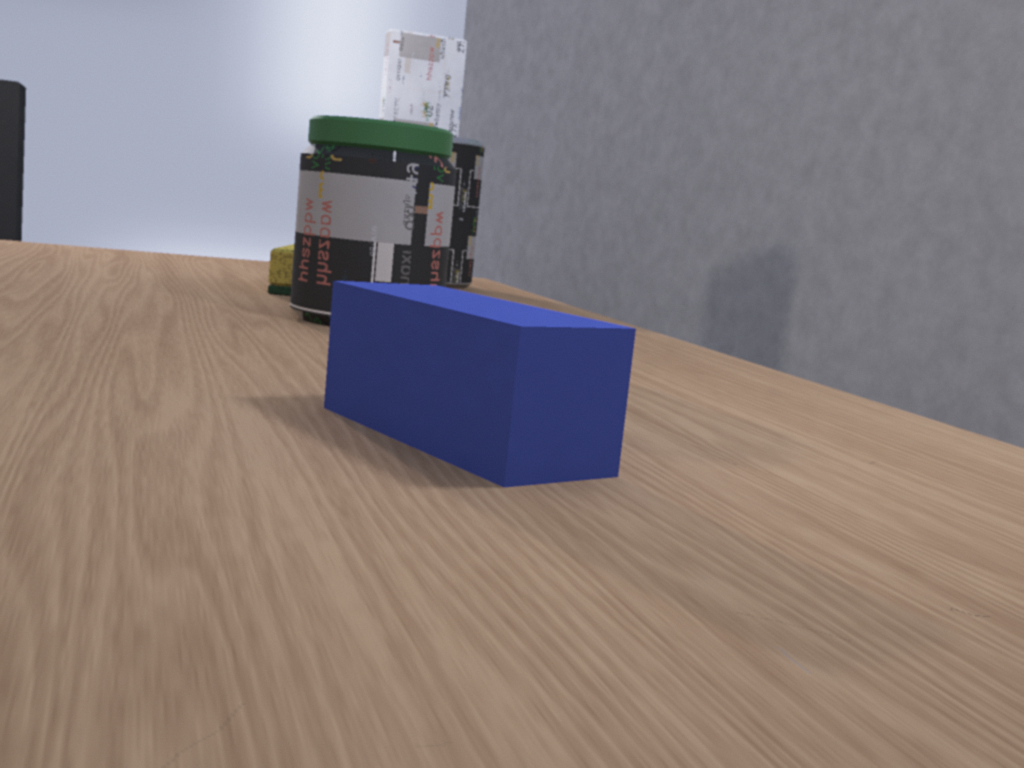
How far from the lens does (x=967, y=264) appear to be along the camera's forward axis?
115.74 inches

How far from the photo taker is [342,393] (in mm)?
348

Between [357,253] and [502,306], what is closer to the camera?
[502,306]

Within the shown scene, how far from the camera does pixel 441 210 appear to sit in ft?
1.885

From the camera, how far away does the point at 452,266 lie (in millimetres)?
895

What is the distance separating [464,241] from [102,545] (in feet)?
2.321

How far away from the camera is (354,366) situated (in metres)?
0.341

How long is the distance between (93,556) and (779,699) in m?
0.124

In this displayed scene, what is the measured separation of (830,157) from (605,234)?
3.981 ft

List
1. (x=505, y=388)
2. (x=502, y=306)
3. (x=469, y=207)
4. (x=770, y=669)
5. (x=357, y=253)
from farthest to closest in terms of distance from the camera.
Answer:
(x=469, y=207)
(x=357, y=253)
(x=502, y=306)
(x=505, y=388)
(x=770, y=669)

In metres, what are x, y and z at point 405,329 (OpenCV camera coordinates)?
(-0.031, -0.016, 0.317)

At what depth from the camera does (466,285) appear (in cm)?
91.4

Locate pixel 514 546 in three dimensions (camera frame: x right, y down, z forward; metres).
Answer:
(0.001, 0.035, 0.233)

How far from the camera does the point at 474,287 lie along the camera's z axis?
3.078 ft

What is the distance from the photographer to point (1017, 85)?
2.815 m

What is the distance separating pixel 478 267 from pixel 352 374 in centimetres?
505.0

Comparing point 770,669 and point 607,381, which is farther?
point 607,381
